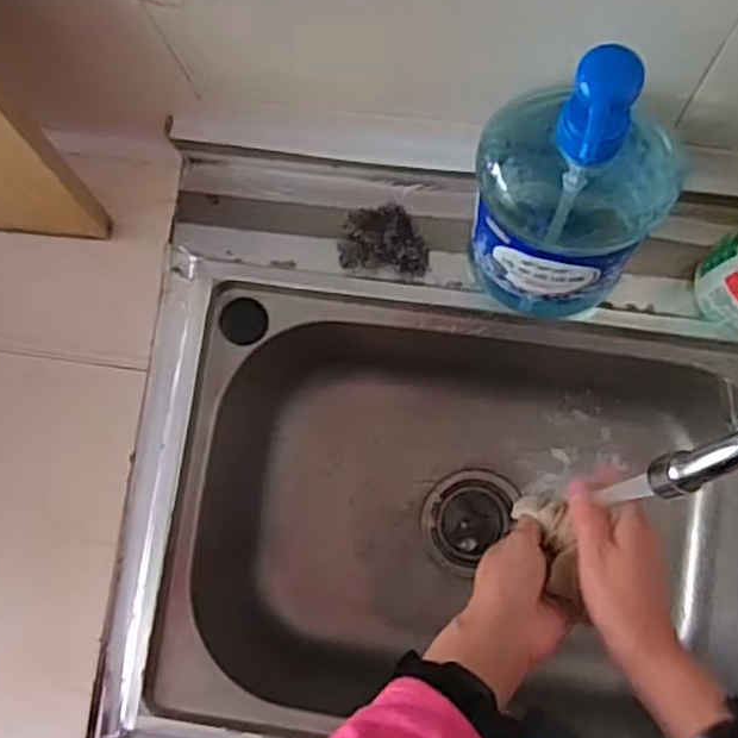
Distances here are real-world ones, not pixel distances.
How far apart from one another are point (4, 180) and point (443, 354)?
1.356 ft

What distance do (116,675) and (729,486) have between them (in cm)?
57.0

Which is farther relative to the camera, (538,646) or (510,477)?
(510,477)

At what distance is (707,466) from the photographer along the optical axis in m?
0.396

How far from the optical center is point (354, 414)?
2.643 feet

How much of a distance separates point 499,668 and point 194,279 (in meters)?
0.392

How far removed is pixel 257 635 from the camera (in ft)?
2.546

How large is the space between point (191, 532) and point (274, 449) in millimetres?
164

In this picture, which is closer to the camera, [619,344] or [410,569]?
[619,344]

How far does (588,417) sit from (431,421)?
156 millimetres

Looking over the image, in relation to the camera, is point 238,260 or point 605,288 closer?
point 605,288

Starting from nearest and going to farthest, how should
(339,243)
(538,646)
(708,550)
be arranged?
(538,646) → (339,243) → (708,550)

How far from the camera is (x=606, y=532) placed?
1.636 feet

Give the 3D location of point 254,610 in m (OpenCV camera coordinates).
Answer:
(-0.113, 0.238, 0.778)

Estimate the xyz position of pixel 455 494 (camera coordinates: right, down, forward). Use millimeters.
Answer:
(89, 129, 811)

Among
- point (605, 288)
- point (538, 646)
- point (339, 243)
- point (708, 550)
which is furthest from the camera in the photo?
point (708, 550)

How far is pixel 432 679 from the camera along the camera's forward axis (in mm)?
428

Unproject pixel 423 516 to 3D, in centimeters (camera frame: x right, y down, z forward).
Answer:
(5.5, 15.1, 80.7)

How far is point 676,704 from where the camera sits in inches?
17.22

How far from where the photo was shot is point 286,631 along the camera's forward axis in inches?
30.82

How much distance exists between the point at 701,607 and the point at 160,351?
21.52 inches

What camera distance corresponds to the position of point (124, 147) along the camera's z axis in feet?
2.173

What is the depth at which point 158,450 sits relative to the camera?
0.649 m
